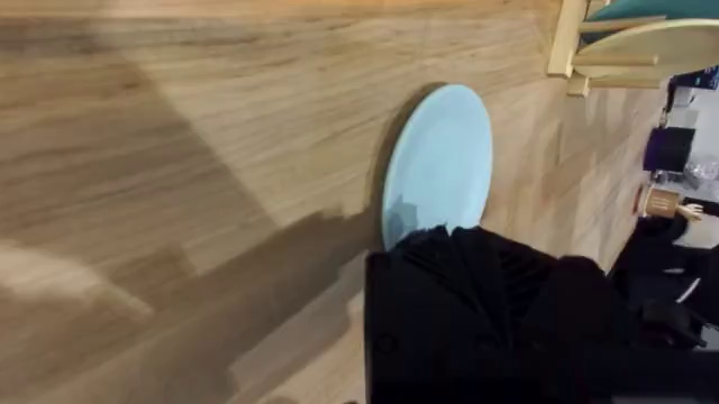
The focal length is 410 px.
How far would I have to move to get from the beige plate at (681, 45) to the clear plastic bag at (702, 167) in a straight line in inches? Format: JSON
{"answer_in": 100.0}
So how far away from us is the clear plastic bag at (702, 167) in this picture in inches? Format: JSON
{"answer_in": 87.7}
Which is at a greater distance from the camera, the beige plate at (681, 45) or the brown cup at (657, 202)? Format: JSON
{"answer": "brown cup"}
